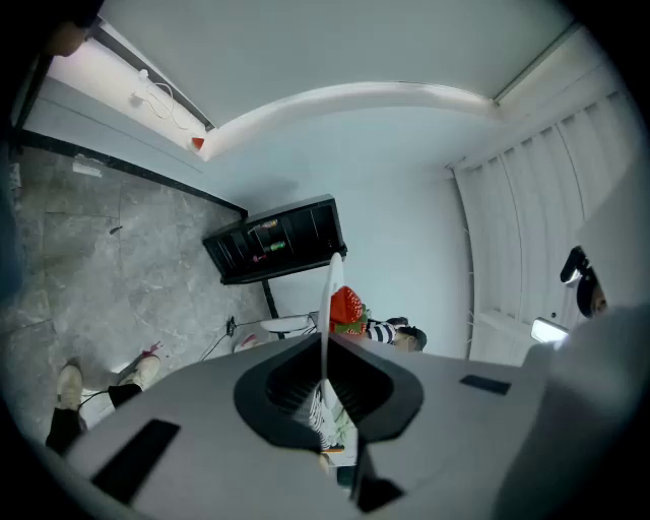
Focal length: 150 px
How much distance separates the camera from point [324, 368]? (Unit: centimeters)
Maybe 10.0 cm.
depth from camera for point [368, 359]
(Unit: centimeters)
Somewhere near 7.2 cm.
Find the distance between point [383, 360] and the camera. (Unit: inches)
It's roughly 2.7 in from the lens.
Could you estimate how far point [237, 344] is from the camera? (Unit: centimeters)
About 117.6 cm.
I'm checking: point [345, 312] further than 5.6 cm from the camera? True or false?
true
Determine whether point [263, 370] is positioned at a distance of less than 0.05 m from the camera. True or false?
false
